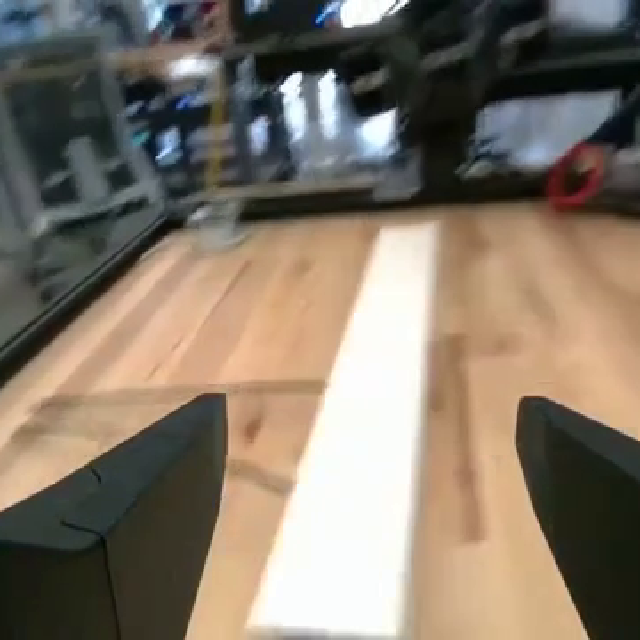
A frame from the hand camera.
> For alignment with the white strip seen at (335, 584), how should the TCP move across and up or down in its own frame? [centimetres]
left: 0.9, down: 11.4
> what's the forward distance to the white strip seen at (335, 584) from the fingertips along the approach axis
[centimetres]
7.8
